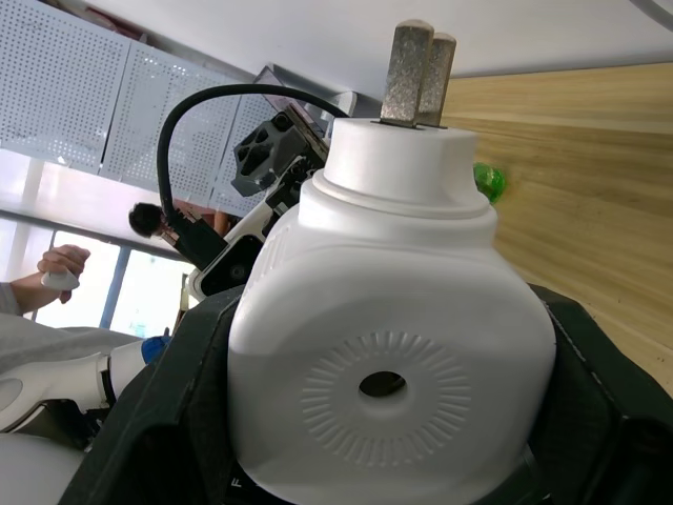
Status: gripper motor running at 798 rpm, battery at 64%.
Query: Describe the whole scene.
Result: A black gripper holds a white plastic device with two metal prongs close to the camera. Behind it are a wood-grain tabletop, parts of robotic equipment with a black cable, and perforated panels. People and bright windows are visible in the background, and the view is tilted.
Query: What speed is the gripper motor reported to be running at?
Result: 798 rpm
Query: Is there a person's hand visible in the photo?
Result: Yes, a person's hand can be seen at the left side.
Query: Give an estimate of the distance between the surface at (389, 364) and the surface at (357, 406). Use a full sentence.
Result: From the surface at (389, 364) to the surface at (357, 406) it is 0.011 metres.
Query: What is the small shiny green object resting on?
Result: The small green object is on the wood-grain table.
